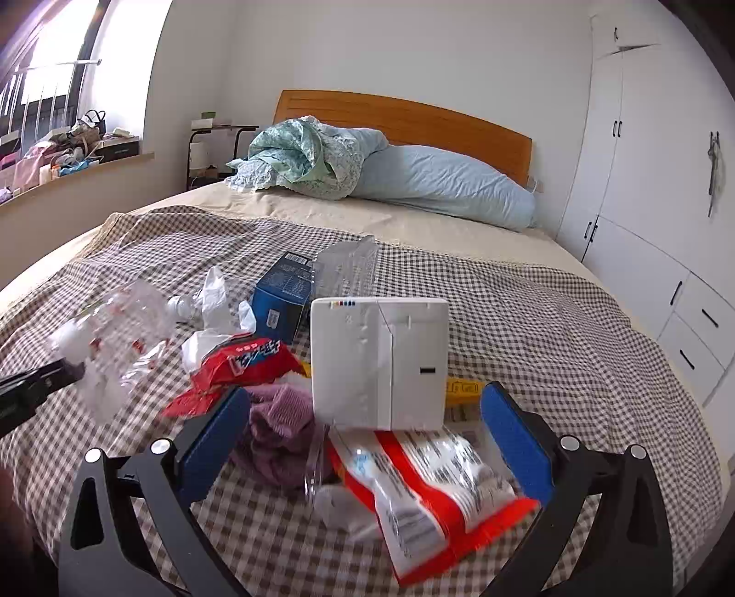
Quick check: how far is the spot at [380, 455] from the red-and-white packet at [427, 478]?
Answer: about 2.9 centimetres
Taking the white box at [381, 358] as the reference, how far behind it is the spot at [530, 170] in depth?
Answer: about 144.4 centimetres
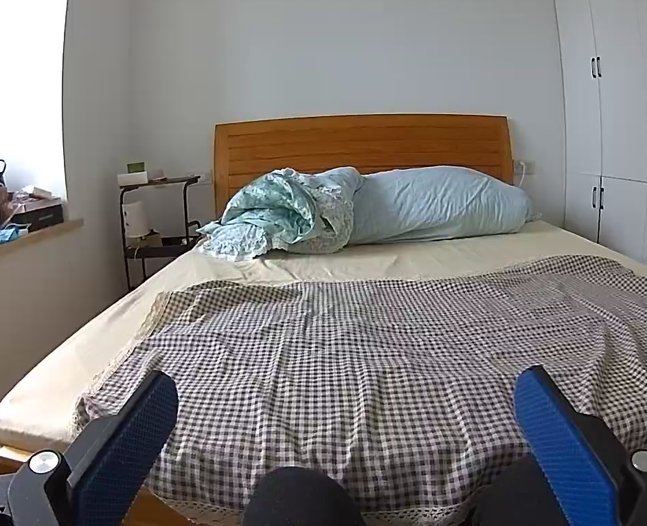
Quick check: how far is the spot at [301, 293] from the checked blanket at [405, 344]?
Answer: about 41.1 centimetres
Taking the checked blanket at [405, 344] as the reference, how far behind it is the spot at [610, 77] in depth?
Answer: about 91.6 centimetres
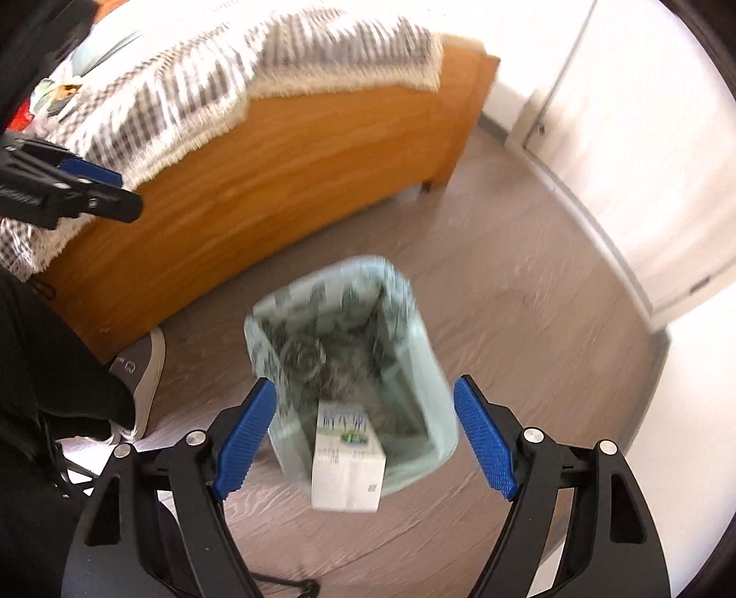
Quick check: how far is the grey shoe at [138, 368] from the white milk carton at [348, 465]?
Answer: about 48.2 centimetres
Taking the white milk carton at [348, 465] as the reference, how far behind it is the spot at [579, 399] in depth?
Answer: about 28.7 centimetres
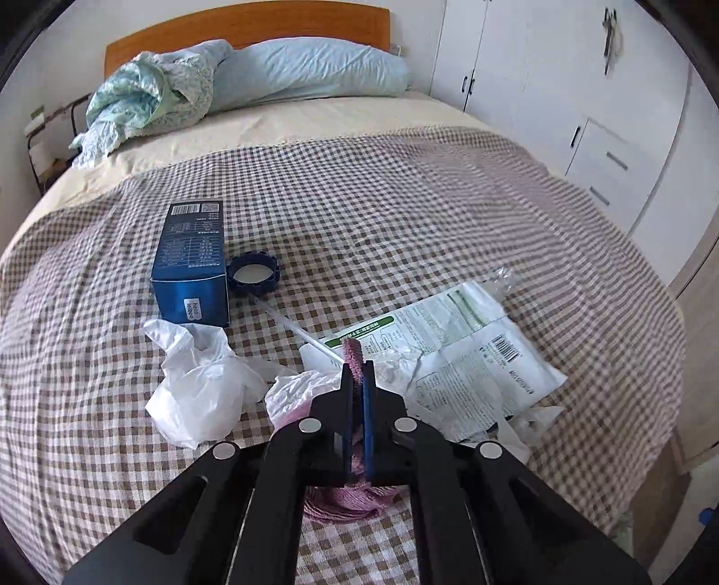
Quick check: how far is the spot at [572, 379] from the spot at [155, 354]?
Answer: about 37.4 centimetres
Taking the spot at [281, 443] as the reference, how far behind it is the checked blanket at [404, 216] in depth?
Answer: about 27.9 centimetres
